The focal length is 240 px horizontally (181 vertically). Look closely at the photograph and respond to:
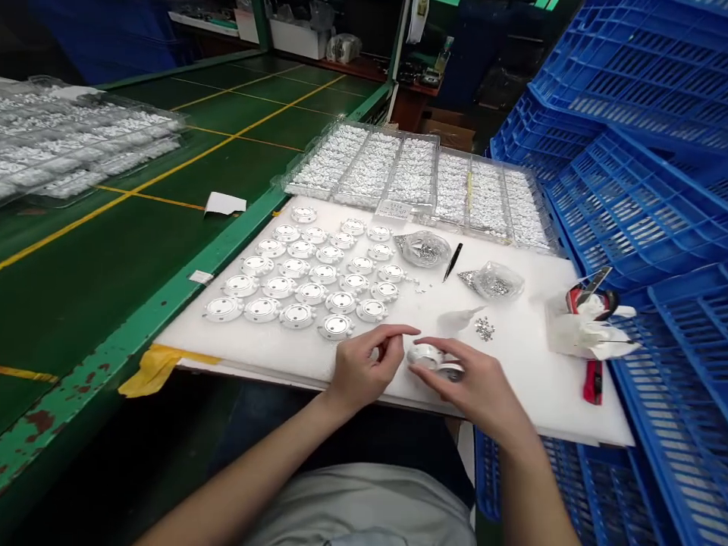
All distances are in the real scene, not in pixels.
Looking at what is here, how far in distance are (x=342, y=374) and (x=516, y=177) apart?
878 mm

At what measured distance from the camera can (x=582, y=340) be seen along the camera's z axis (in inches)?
11.81

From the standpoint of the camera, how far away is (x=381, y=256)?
1.287 feet

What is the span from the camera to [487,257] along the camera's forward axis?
44.2cm

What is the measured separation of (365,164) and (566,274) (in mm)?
572

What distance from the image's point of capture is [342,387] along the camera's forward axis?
239 mm

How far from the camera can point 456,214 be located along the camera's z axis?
543mm

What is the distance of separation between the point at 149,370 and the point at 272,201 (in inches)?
15.31

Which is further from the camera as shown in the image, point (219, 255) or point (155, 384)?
point (219, 255)

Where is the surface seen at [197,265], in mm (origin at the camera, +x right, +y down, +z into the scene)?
(-245, -16, 373)

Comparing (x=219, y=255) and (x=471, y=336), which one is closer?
(x=471, y=336)

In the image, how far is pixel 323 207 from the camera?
47.2 centimetres

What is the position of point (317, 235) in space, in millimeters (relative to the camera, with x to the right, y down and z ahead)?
(-74, -81, 398)

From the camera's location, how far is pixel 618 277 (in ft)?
1.530

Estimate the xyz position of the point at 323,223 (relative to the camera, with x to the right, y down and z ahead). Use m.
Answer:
(-0.069, -0.117, 0.429)

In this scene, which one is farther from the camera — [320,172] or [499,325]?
[320,172]

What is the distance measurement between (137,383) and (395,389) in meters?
0.298

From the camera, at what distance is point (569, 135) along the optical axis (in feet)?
2.241

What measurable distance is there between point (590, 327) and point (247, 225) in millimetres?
574

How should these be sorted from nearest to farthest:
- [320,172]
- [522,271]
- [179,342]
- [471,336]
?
[179,342], [471,336], [522,271], [320,172]

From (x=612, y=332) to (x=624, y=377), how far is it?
7.63 inches

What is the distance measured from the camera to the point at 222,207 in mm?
435

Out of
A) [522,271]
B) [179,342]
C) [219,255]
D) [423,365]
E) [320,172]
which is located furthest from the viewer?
[320,172]
